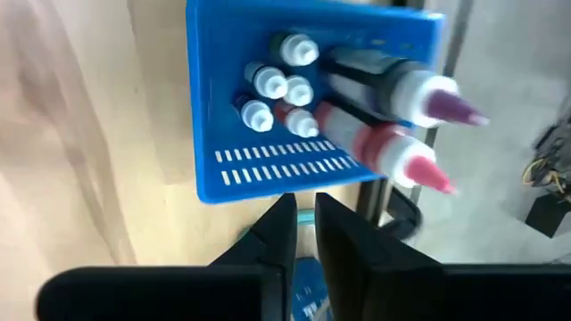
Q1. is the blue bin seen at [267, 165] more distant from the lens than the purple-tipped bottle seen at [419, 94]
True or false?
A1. True

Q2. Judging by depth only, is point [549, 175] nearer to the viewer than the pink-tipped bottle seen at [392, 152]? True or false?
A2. False

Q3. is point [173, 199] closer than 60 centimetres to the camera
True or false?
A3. True

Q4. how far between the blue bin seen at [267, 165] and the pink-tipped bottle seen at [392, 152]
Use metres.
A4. Straight line: 0.085 metres.

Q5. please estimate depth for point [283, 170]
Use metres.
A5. Looks like 0.204 metres.

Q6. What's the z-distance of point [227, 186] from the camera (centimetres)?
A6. Roughly 18.2 centimetres.

